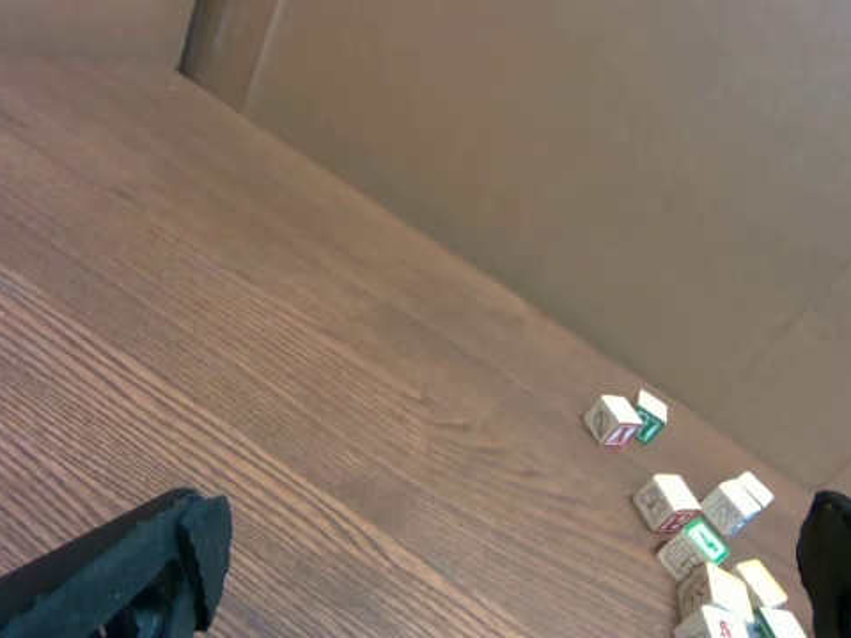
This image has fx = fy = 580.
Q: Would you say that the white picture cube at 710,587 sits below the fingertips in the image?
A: Yes.
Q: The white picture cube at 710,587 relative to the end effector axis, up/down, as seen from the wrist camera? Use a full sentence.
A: Seen from the wrist camera, the white picture cube at 710,587 sits off the gripper axis vertically, at 22.6 cm down.
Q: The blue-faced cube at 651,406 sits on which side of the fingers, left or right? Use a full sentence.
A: Aligning the TCP with the blue-faced cube at 651,406 requires a shift to the right.
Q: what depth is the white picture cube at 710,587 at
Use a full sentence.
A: As far as I can tell, the white picture cube at 710,587 is 34.6 cm from the camera.
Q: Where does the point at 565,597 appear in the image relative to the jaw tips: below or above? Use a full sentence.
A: In the image, the point at 565,597 is below the jaw tips.
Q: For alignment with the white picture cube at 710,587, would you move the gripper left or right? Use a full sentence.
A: To bring the tool in line with the white picture cube at 710,587, nudge it right.
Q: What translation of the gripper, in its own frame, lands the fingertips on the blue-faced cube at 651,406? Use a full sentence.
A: In the end effector's own frame, reaching the blue-faced cube at 651,406 takes a move of 14.0 cm right, 21.9 cm down and 35.1 cm forward.
